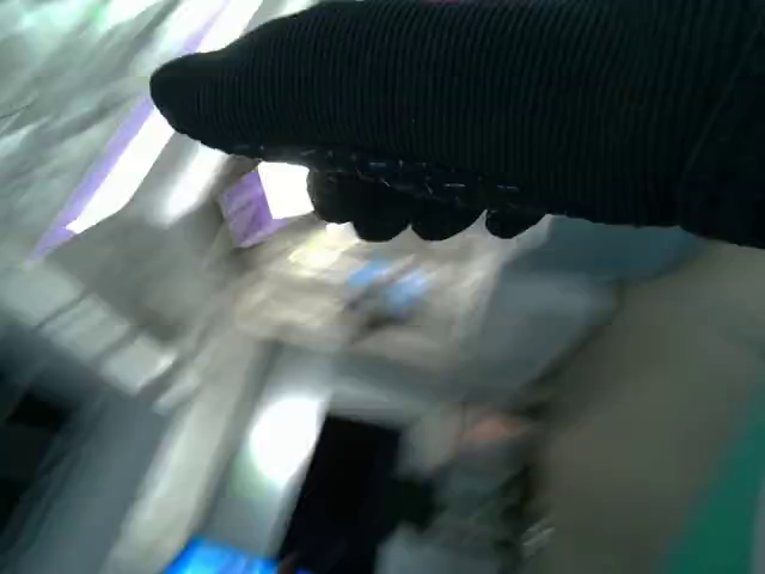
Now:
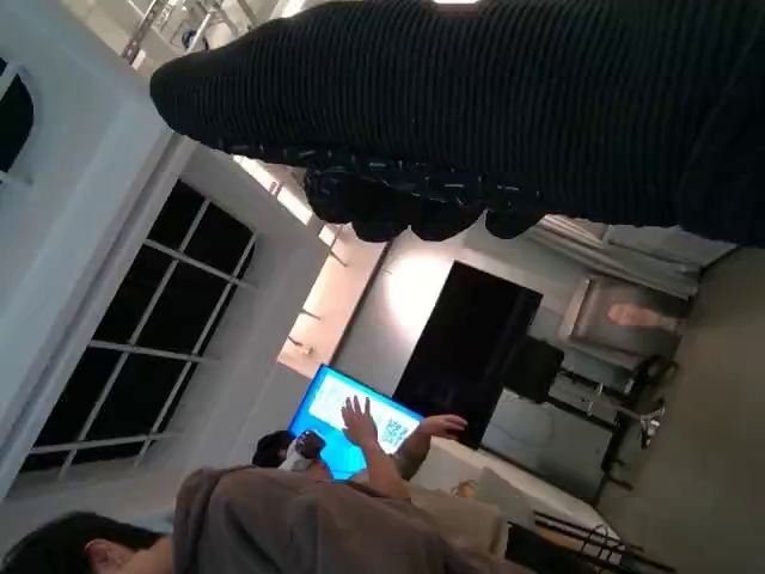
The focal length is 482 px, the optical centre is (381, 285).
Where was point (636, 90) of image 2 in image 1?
on the gripper
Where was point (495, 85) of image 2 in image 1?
on the gripper
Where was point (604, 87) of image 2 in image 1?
on the gripper
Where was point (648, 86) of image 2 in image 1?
on the gripper
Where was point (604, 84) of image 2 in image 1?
on the gripper
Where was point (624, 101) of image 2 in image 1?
on the gripper
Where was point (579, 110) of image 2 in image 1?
on the gripper
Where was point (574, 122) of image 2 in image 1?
on the gripper
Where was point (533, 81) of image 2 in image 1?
on the gripper
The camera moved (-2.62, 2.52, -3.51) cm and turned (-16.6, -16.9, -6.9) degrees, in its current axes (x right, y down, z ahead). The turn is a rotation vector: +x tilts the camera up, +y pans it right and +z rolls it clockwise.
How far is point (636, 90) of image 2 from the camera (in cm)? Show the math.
Match in image 1: it moves with the camera, so can't triangulate
Estimated depth ≈ 5.8 cm
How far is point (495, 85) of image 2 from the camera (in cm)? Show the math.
Match in image 1: it moves with the camera, so can't triangulate
Estimated depth ≈ 6.5 cm
